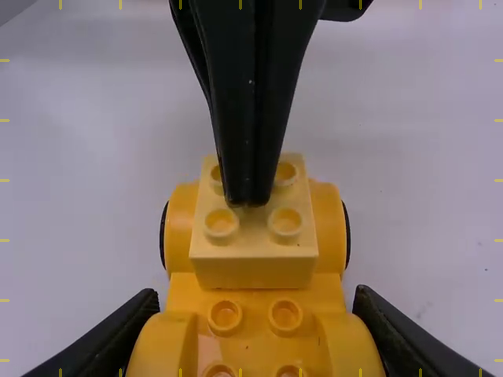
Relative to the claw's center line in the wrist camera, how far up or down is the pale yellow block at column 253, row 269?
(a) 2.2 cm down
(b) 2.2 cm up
b
